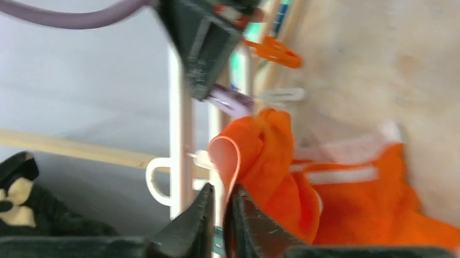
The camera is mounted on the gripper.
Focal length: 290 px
Would moving right or moving left take the gripper away from the orange clothespin seen at (271, 50)?
Left.

Which 3D move takes the orange clothespin seen at (271, 50) to the purple clothespin seen at (235, 103), stated as camera left/right, up/down and forward/back distances?
Left: 1.7 in, down: 2.8 in, back: 3.1 in.

